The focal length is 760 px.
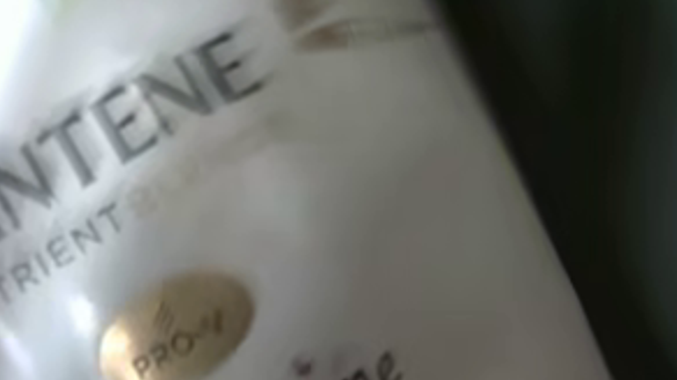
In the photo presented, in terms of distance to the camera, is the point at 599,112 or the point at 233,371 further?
the point at 599,112

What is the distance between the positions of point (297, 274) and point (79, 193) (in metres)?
0.02

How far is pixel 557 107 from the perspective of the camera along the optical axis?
0.09 metres

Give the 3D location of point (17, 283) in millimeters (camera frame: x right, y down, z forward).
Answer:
(-26, 8, 65)

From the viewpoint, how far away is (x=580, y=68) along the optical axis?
8.7 cm

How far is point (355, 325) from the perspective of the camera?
0.198 ft

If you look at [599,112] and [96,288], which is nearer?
[96,288]

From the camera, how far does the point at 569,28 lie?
3.40 inches

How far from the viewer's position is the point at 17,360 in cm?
6.5

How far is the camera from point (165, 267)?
6.2 cm

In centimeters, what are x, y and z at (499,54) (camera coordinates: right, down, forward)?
(1.9, -1.6, 8.8)

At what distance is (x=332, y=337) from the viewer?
60 millimetres

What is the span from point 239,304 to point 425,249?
0.02 metres

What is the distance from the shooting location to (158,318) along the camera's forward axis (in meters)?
0.06

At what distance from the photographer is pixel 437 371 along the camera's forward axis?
0.06m

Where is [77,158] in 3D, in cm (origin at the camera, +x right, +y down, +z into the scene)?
(-2.1, -0.2, 6.5)
